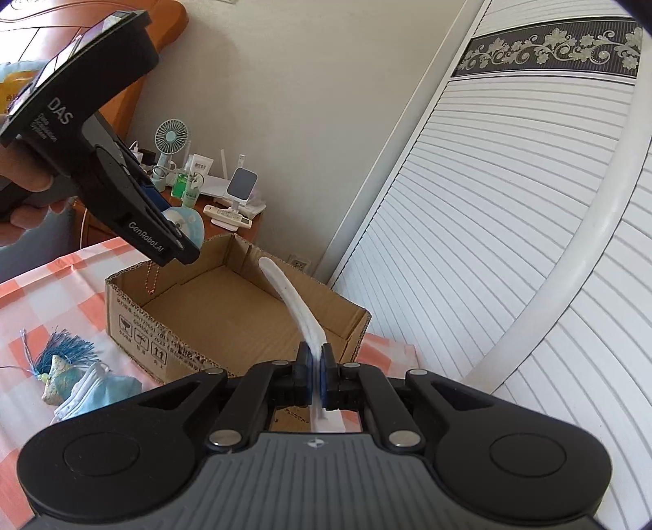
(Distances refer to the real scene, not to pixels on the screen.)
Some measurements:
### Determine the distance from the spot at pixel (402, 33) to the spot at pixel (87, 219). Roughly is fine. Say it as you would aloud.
One hundred eight centimetres.

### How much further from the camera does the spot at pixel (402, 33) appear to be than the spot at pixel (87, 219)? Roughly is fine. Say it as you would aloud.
Seventeen centimetres.

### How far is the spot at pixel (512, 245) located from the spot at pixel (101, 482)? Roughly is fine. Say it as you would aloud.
Fifty-two centimetres.

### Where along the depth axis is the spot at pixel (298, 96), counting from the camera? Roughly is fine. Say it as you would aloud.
Eighty-four centimetres.

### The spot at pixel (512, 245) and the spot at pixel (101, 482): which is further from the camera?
The spot at pixel (512, 245).

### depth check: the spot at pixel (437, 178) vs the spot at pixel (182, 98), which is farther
The spot at pixel (182, 98).

